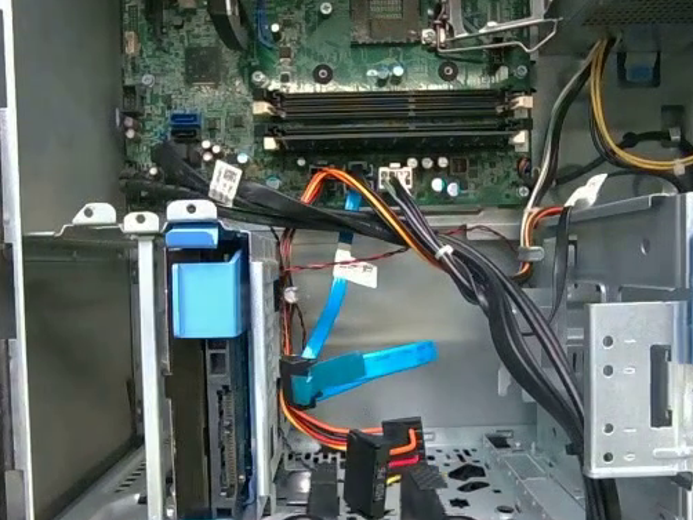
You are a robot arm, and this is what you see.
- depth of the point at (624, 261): 22.8 cm
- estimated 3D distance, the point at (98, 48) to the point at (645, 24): 29.6 cm
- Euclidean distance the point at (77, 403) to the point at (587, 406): 22.3 cm
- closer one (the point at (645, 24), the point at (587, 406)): The point at (587, 406)
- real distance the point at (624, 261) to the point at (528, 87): 14.4 cm
